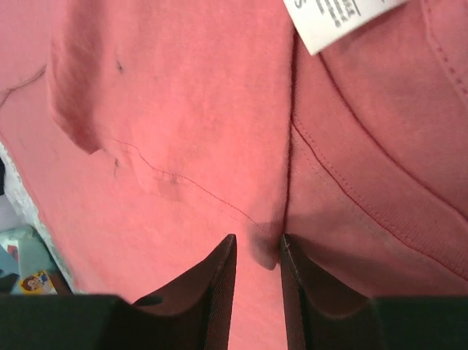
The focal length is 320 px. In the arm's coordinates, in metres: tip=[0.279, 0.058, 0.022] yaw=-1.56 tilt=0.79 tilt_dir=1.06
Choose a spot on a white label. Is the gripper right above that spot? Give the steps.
White label: pixel (321, 20)
Going straight down, the gripper lands at: (268, 233)
Gap right in the picture: about 0.024 m
Gap up in the picture: about 0.090 m
Picture right, in the arm's axes = (cos(yaw), sin(yaw)) = (cos(-1.56), sin(-1.56)) = (0.011, -1.000)
Picture up, in the arm's axes = (-sin(yaw), cos(yaw)) = (1.000, 0.011)
Move = gap right * picture right + gap up * picture up = 0.024 * (0.011, -1.000) + 0.090 * (1.000, 0.011) = (0.090, -0.023) m
New position = tip + move = (0.279, 0.058) + (0.090, -0.023) = (0.369, 0.035) m
Length of the move = sqrt(0.090^2 + (-0.023)^2) = 0.093 m
Lined up (within 0.02 m)? 0.093 >= 0.02, so no
